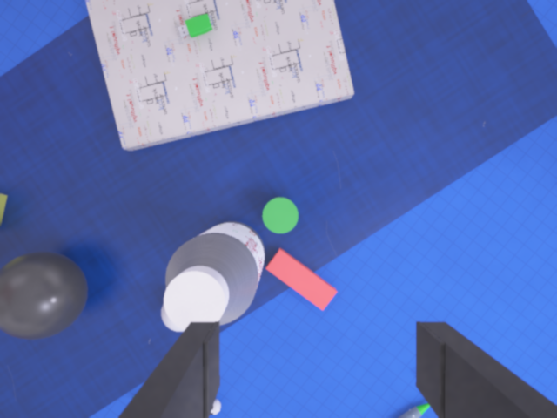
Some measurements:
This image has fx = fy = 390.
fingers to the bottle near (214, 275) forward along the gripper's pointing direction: 7.3 cm
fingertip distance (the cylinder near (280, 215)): 18.7 cm
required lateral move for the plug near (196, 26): Left
